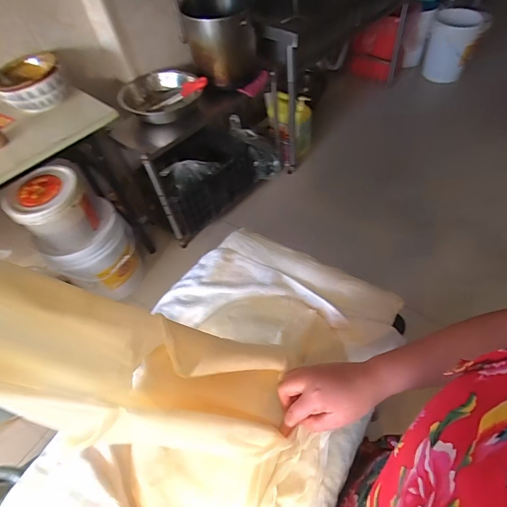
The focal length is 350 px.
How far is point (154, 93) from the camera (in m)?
1.439
